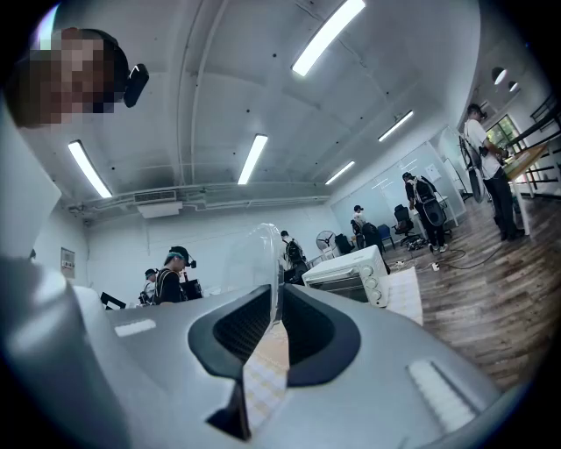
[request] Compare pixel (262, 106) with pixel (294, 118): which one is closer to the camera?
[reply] pixel (262, 106)
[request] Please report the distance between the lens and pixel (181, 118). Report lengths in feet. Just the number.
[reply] 5.1
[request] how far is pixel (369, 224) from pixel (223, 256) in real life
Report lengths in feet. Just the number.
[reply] 10.6
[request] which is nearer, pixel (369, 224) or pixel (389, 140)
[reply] pixel (369, 224)
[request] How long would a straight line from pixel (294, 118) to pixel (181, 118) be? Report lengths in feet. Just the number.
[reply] 7.6
